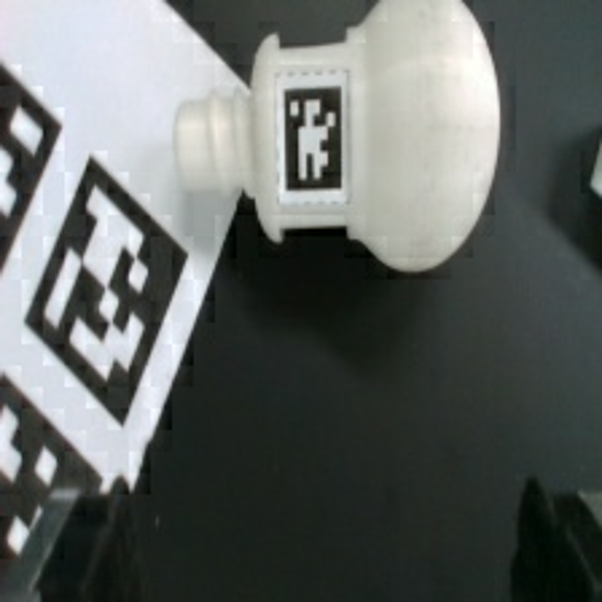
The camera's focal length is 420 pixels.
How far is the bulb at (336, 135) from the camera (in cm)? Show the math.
True span ≈ 11.6 cm
Opposite edges: (176, 135), (498, 135)
Span in pixels = 498 - 176 = 322 px
Distance = focal length * true span / span in pixels = 420 * 11.6 / 322 = 15.1 cm
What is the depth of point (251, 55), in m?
0.194
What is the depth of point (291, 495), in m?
0.180
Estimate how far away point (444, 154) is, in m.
0.137
